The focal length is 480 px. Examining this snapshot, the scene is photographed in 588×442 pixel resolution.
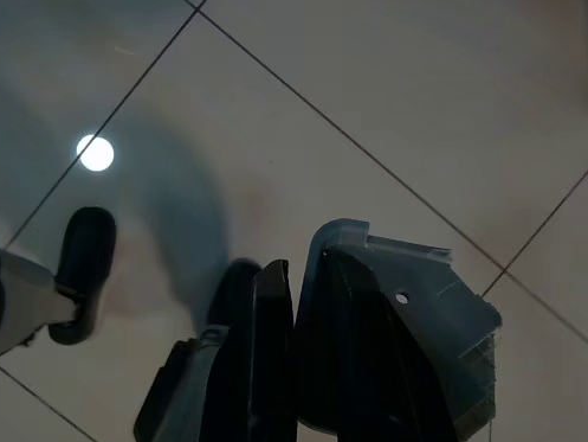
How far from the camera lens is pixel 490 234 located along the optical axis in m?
0.722

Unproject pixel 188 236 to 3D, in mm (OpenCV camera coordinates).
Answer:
(-150, 21, 674)

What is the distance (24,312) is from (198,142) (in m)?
0.327

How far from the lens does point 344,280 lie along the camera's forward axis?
0.094 metres

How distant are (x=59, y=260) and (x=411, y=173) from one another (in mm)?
518

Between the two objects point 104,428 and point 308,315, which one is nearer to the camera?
point 308,315

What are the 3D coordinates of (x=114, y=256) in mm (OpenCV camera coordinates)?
(-256, 50, 668)

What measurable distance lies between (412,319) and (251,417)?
5.1 cm

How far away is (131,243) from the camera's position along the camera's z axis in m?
0.669

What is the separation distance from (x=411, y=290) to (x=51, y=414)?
72.0cm

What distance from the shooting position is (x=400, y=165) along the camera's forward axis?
0.700 m

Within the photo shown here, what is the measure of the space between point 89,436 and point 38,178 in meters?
0.376

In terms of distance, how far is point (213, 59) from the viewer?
0.666 m

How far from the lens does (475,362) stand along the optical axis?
0.106 metres

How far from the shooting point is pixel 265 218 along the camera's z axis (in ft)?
2.238

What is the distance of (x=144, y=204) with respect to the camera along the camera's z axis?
0.667 metres

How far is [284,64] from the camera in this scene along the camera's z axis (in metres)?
0.676

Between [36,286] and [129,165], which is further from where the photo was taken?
[129,165]

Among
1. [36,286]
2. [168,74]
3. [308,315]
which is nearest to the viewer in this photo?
[308,315]

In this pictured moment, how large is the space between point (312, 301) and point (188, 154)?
596mm

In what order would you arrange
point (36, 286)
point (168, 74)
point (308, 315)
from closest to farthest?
point (308, 315) → point (36, 286) → point (168, 74)

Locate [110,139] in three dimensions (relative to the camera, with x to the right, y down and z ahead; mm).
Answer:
(-260, -116, 659)
